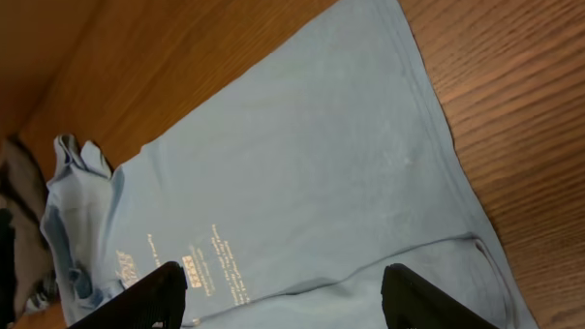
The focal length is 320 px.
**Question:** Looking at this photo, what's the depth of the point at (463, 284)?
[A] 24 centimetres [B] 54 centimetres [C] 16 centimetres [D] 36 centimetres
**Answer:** [A] 24 centimetres

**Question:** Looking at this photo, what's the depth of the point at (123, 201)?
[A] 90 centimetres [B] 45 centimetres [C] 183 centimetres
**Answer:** [B] 45 centimetres

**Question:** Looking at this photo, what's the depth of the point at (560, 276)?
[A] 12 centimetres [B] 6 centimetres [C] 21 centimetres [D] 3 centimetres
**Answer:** [C] 21 centimetres

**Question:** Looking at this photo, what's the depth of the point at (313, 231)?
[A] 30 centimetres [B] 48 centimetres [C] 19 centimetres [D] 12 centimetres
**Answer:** [A] 30 centimetres

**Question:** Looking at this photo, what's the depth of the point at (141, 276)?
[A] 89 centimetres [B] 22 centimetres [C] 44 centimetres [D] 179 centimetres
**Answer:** [C] 44 centimetres

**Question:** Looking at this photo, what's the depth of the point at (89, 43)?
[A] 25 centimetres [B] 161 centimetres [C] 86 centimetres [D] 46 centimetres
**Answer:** [D] 46 centimetres

